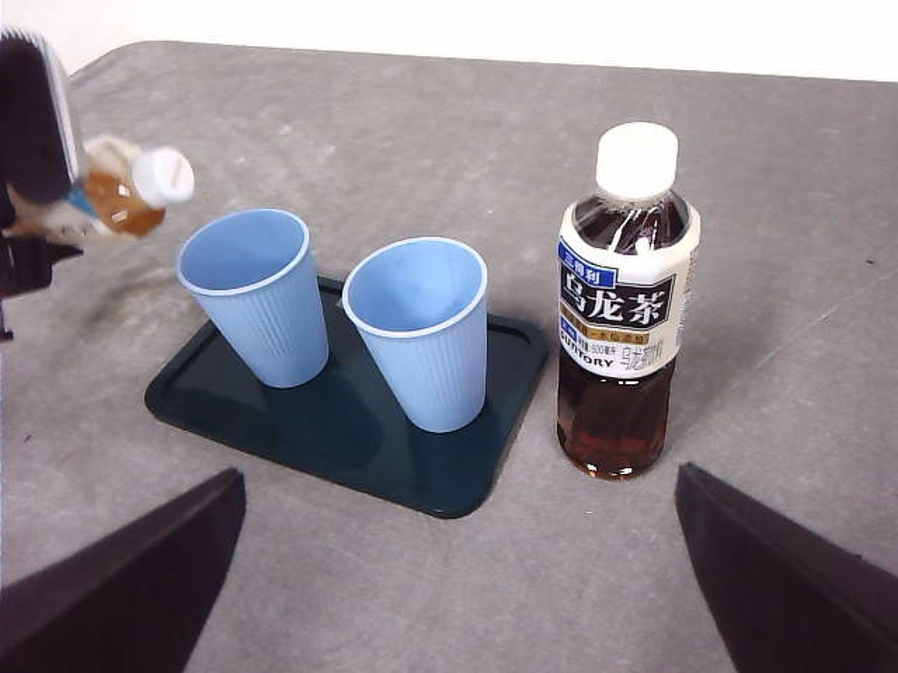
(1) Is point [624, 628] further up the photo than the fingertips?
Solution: Nope.
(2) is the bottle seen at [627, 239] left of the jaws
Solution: Nope.
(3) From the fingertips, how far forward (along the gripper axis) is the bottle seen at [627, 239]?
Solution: Around 0.148 metres.
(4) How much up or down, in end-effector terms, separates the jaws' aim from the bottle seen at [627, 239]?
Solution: 0.016 metres up.
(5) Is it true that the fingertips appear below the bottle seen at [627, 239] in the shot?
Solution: Yep.
